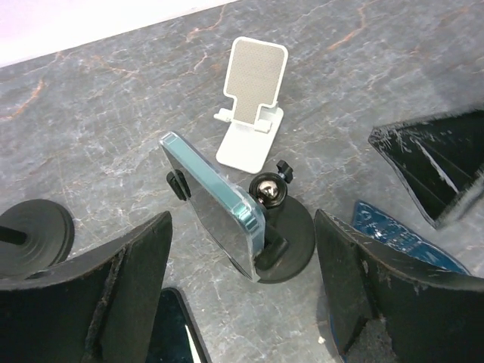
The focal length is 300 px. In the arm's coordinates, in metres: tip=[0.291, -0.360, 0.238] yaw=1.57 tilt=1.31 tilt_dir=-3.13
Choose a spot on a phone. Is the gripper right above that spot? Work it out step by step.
Phone: at (175, 343)
Spot straight below the gripper: (242, 219)
Gap right in the image ≈ -0.088 m
Gap up in the image ≈ -0.070 m
Image right, in the arm's axes = (cos(yaw), sin(yaw)) = (cos(1.57), sin(1.57)) = (0.001, 1.000)
Image up, in the arm's axes = (-sin(yaw), cos(yaw)) = (-1.000, 0.001)
Move = gap right × image right + gap up × image up = -0.088 × (0.001, 1.000) + (-0.070) × (-1.000, 0.001) = (0.070, -0.088) m
New position = tip + move = (0.291, -0.360) + (0.070, -0.088) = (0.361, -0.448) m
Length of the move = √(0.070² + (-0.088)²) = 0.112 m
Lined up (within 0.02 m)? 0.112 ≥ 0.02, so no
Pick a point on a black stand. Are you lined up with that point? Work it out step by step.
Black stand: at (38, 226)
Spot straight below the gripper: (242, 219)
Gap right in the image ≈ -0.276 m
Gap up in the image ≈ 0.063 m (as if seen from straight overhead; perspective puts the point's pixel below the landing spot)
Image right, in the arm's axes = (cos(yaw), sin(yaw)) = (cos(1.57), sin(1.57)) = (0.001, 1.000)
Image up, in the arm's axes = (-sin(yaw), cos(yaw)) = (-1.000, 0.001)
Move = gap right × image right + gap up × image up = -0.276 × (0.001, 1.000) + 0.063 × (-1.000, 0.001) = (-0.063, -0.276) m
New position = tip + move = (0.291, -0.360) + (-0.063, -0.276) = (0.228, -0.636) m
Length of the move = √((-0.063)² + (-0.276)²) = 0.283 m
Lined up (within 0.02 m)? 0.283 ≥ 0.02, so no
